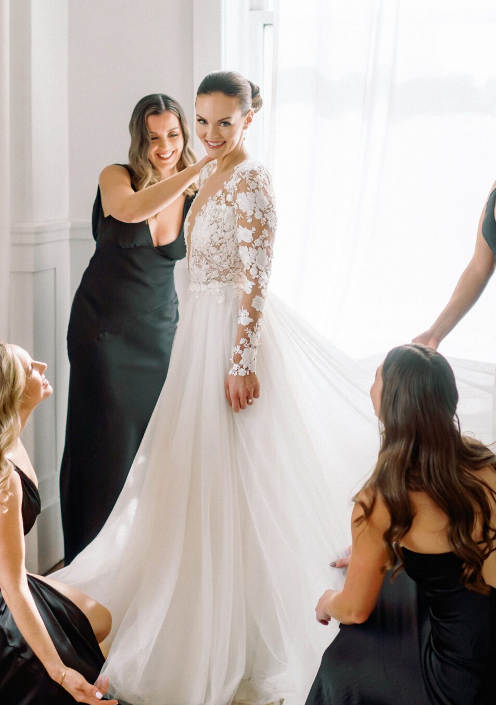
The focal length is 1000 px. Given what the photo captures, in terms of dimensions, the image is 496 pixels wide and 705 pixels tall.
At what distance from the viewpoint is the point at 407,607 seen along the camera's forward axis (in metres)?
2.19

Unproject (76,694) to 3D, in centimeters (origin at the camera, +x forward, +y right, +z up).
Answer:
(231, -39, -78)

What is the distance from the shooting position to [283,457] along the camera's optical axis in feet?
8.62

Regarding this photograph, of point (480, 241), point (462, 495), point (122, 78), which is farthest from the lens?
point (122, 78)

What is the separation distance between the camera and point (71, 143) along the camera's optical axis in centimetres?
366

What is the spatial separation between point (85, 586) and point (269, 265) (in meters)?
1.02

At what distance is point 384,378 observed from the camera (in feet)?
6.82

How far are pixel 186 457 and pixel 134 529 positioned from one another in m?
0.26

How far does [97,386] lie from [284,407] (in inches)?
32.2

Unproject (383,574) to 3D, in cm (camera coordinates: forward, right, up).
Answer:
(211, 29, -47)

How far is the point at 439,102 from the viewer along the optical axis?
3249 millimetres

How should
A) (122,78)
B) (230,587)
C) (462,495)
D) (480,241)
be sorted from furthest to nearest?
(122,78) > (480,241) > (230,587) > (462,495)

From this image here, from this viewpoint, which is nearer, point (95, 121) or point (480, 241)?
point (480, 241)

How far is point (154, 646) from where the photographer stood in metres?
2.50

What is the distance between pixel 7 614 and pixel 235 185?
120 cm

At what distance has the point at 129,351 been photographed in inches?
126

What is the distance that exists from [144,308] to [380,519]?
4.60 ft

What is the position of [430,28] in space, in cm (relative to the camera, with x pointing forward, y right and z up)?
(323, 60, 106)

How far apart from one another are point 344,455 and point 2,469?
2.91 ft

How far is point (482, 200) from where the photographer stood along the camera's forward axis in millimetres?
3280

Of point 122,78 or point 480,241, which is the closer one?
point 480,241

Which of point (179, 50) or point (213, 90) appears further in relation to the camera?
point (179, 50)

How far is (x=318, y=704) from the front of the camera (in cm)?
221
